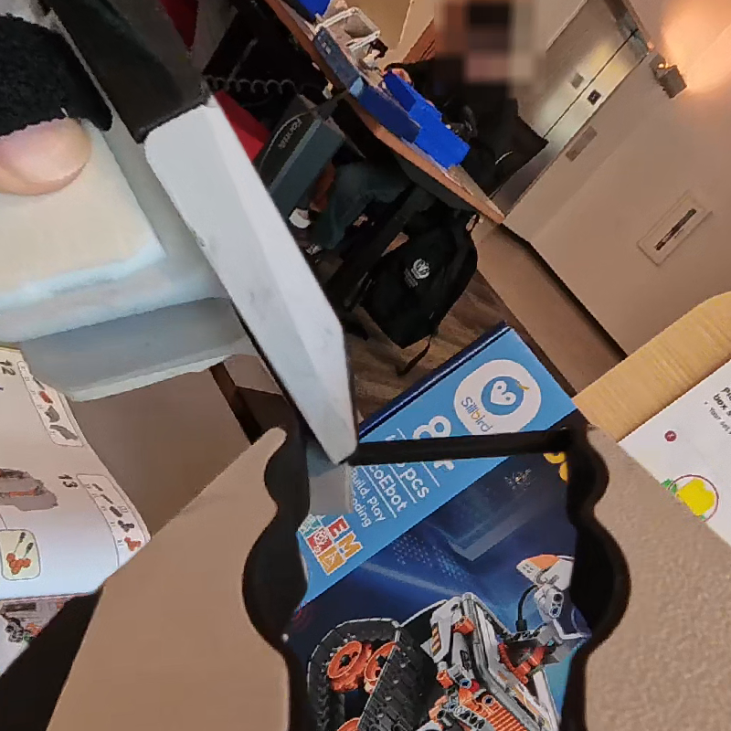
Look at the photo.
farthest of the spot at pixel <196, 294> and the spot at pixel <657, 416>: the spot at pixel <657, 416>
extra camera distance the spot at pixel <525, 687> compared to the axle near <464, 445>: 17.5 cm
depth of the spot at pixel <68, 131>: 14.1 cm
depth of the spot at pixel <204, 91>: 13.8 cm
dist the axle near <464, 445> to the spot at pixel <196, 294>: 5.7 cm
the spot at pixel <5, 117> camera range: 13.4 cm
